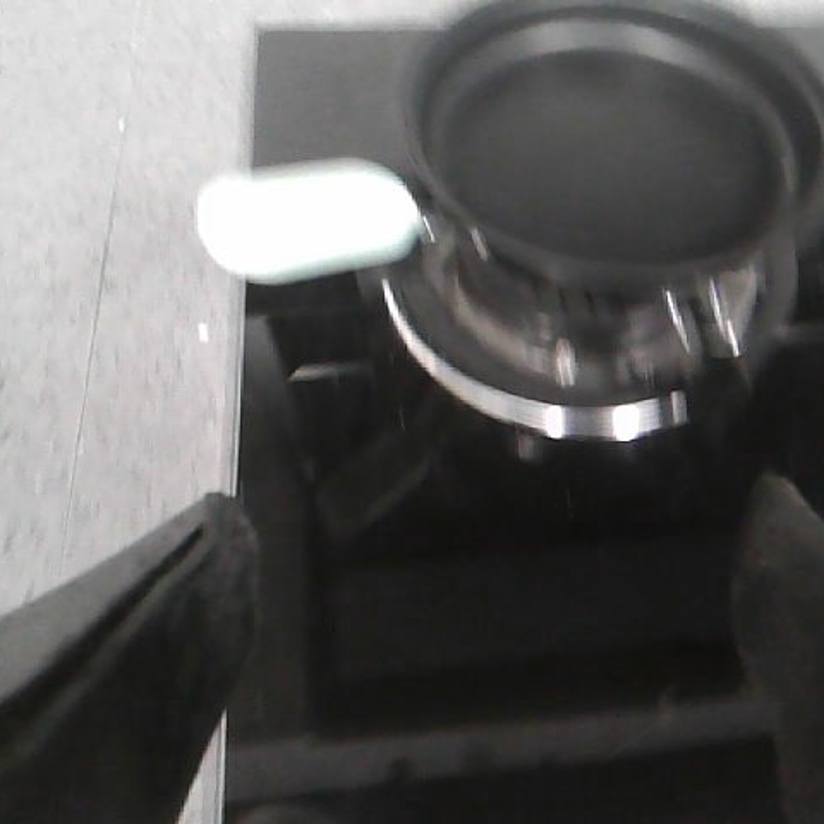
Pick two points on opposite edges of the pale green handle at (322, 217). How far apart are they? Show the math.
Actual span ≈ 6.6 cm
Opposite edges: (201, 238), (414, 203)
Apparent span = √((414 − 201)² + (238 − 203)²) = 216 px
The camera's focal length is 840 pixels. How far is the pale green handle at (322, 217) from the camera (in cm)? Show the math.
Depth = focal length × actual span / apparent span = 840 × 6.6 / 216 = 25.7 cm
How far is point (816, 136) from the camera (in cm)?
31.7
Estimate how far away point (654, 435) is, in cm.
33.6
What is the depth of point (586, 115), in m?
0.33
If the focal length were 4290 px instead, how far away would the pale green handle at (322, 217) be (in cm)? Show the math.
Depth = focal length × actual span / apparent span = 4290 × 6.6 / 216 = 131.1 cm
